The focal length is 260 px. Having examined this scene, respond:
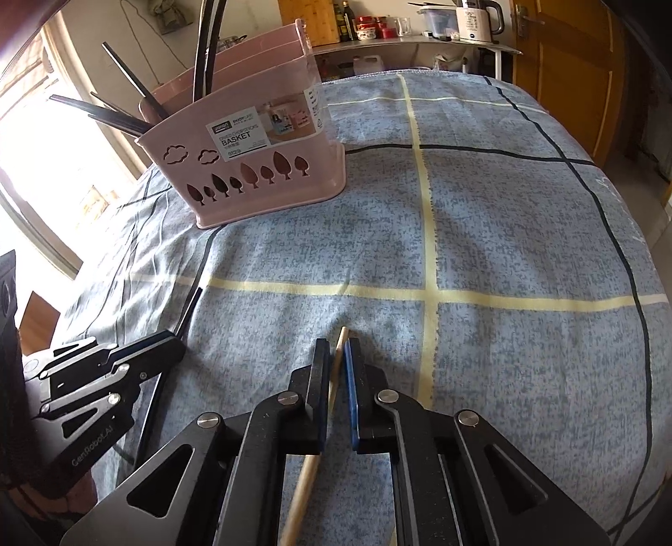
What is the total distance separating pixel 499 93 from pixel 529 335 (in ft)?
1.281

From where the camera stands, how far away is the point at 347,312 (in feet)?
0.447

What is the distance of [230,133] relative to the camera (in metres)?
0.146

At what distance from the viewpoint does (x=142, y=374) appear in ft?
0.385

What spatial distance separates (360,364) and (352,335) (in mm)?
32

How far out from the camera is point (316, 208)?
0.184m

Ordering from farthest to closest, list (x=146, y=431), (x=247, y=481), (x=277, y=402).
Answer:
1. (x=146, y=431)
2. (x=277, y=402)
3. (x=247, y=481)

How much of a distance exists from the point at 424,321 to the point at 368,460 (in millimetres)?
72

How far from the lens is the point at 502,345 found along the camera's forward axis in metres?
0.105

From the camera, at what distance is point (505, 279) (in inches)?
4.77

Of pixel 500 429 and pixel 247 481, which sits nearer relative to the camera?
pixel 247 481

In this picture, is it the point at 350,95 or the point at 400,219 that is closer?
the point at 400,219

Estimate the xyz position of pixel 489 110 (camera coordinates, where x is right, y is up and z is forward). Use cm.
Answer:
(19.8, 21.8, 22.9)

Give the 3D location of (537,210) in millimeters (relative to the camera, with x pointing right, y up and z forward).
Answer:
(145, 51, 137)

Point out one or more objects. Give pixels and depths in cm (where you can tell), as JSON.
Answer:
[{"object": "window", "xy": [50, 139]}, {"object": "blue-grey cloth", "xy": [504, 234], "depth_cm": 13.4}, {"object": "steel shelf", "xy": [420, 40]}, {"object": "white kettle", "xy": [476, 18]}, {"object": "brown wooden door", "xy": [563, 71]}]

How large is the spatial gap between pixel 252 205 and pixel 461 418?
0.203 m

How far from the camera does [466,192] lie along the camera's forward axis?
159 mm

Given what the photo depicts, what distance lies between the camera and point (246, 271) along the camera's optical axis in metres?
0.173
